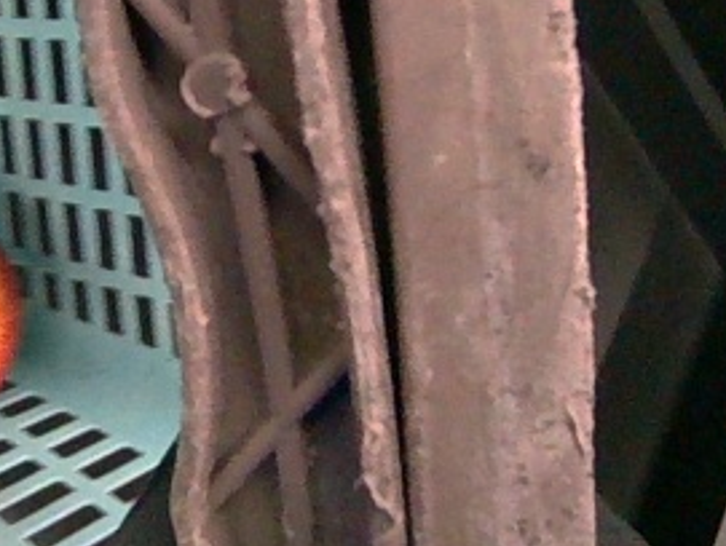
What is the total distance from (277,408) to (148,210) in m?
0.02

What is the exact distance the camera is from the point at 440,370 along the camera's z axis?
0.07 m

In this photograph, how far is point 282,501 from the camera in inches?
2.87

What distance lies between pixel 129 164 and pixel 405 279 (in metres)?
0.02

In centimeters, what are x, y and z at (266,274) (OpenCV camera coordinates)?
(-0.7, 0.0, 7.2)

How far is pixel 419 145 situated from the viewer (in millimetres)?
67

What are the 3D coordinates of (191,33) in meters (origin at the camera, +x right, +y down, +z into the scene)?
(-0.012, -0.016, 0.070)

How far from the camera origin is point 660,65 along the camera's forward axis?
839 millimetres

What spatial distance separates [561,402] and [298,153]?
0.076ft

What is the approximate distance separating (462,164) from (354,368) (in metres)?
0.01

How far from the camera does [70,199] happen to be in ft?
1.13

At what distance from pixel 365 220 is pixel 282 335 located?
10 millimetres

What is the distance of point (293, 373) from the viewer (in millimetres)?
73

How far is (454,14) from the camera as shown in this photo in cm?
6.6

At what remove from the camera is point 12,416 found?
329mm

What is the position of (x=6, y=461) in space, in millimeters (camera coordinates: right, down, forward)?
(-104, 55, 307)

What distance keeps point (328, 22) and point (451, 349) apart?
0.87 inches

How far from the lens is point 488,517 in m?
0.07
